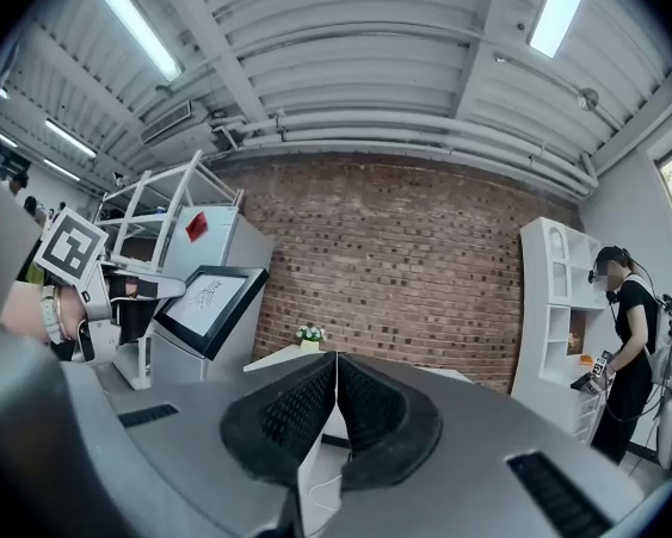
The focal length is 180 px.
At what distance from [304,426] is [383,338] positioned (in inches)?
49.47

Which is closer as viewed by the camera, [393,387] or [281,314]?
[393,387]

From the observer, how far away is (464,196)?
1.28 metres

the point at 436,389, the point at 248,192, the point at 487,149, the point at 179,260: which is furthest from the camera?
the point at 248,192

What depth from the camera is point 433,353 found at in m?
1.12

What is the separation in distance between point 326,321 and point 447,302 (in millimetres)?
894

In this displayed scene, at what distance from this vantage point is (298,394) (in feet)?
0.23

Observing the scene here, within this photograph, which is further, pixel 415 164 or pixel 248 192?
pixel 248 192

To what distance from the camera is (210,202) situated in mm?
1542

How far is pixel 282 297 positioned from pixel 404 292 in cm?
92.6

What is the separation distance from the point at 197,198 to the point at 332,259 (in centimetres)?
145.8

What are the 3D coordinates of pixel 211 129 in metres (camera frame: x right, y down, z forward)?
(-1.279, -1.432, 1.361)

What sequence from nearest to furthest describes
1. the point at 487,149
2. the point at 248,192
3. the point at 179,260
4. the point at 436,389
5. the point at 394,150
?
1. the point at 436,389
2. the point at 179,260
3. the point at 487,149
4. the point at 394,150
5. the point at 248,192

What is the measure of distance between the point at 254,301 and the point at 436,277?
1.34 meters

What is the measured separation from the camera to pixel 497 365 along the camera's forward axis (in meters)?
1.00

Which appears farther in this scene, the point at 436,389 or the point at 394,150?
the point at 394,150

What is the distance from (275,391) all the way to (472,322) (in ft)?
4.94

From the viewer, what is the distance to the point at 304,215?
1.49 m

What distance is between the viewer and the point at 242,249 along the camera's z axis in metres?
1.03

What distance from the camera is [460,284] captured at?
1178 millimetres

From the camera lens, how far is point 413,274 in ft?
4.11

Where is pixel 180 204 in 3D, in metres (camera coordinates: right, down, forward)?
(-1.198, -0.496, 1.101)

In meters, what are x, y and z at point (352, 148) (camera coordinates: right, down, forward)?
(0.156, -1.148, 1.527)
